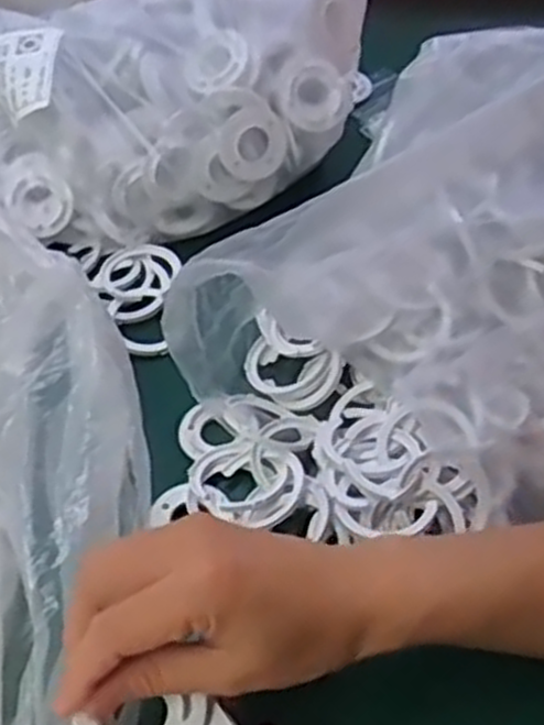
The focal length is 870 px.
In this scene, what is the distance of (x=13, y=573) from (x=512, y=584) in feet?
0.70

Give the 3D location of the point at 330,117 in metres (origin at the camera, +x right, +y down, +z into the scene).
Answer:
(0.038, -0.158, 0.565)

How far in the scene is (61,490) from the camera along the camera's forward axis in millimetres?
394

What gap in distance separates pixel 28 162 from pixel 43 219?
0.04 meters

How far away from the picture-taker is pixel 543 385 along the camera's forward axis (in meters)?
0.46

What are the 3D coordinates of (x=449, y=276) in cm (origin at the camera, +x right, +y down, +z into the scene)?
(9.9, -4.8, 48.7)

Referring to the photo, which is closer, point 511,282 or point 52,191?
point 511,282

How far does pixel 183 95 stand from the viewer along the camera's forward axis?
0.56 meters

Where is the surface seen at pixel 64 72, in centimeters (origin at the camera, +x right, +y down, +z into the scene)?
(-13.3, -18.6, 56.3)

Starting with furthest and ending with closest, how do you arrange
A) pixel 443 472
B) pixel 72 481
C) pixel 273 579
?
pixel 443 472 > pixel 72 481 > pixel 273 579

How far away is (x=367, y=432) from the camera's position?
0.46m

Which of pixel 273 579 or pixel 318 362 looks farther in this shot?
pixel 318 362

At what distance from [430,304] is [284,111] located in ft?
0.55

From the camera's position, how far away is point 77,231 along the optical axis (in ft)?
1.91

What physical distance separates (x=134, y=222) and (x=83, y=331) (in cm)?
16.3

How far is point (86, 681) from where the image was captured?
323 millimetres

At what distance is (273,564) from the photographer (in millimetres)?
343

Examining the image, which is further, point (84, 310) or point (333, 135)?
point (333, 135)

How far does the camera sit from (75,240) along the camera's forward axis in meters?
0.58

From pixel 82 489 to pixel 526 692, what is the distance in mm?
220

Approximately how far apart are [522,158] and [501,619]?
0.29 m

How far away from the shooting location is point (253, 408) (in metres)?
0.50

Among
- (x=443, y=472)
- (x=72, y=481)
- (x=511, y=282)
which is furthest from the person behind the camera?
(x=511, y=282)
